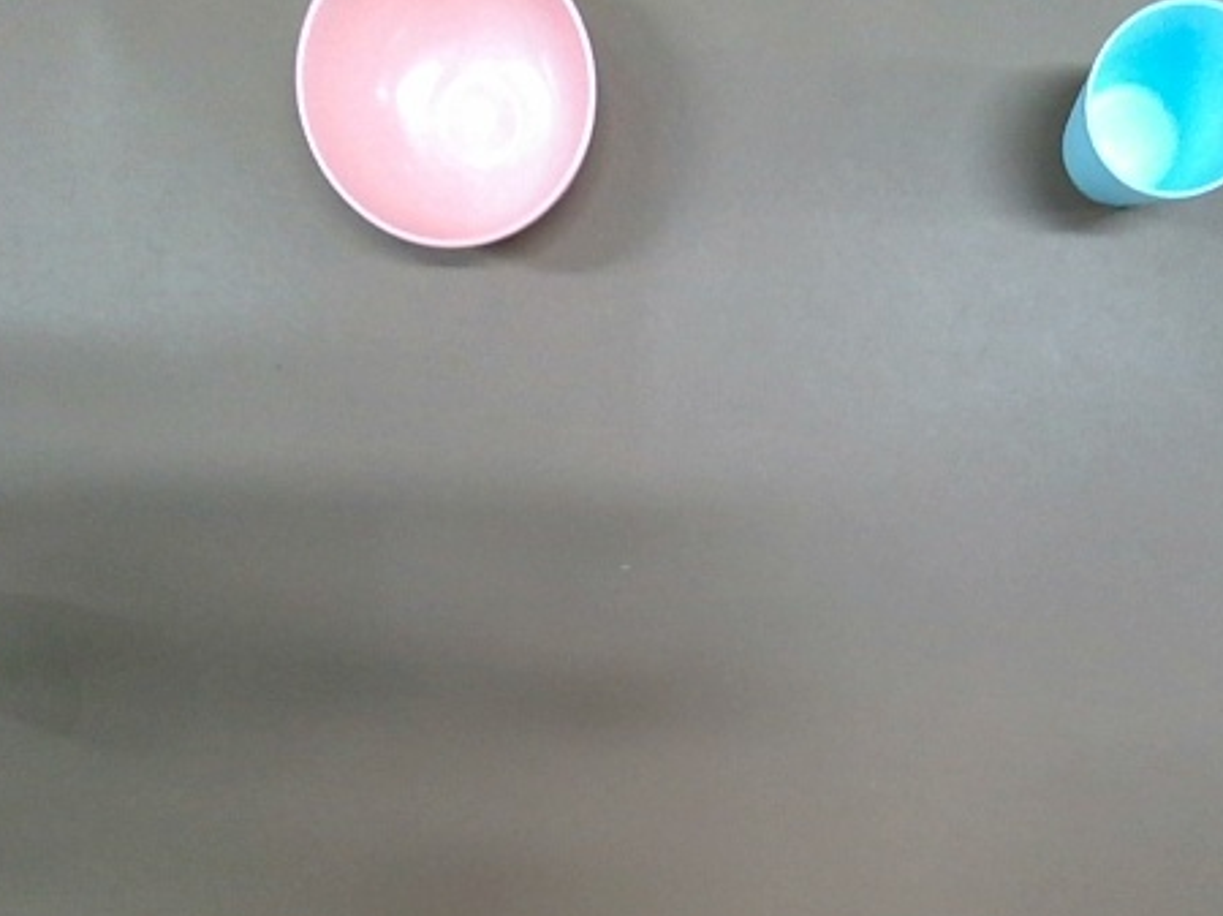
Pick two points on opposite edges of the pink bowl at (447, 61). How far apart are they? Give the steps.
True size ≈ 13.4 cm
Opposite edges: (297, 99), (593, 99)
Size in the image = 593 - 297 = 296 px
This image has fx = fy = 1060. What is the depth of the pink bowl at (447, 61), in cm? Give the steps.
Distance = focal length × true size / size in the image = 1060 × 13.4 / 296 = 48.0 cm
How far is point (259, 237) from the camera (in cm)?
52.9
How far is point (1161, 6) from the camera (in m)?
0.426
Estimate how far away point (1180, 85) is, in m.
0.479
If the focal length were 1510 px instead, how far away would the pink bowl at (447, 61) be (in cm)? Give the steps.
Distance = focal length × true size / size in the image = 1510 × 13.4 / 296 = 68.4 cm
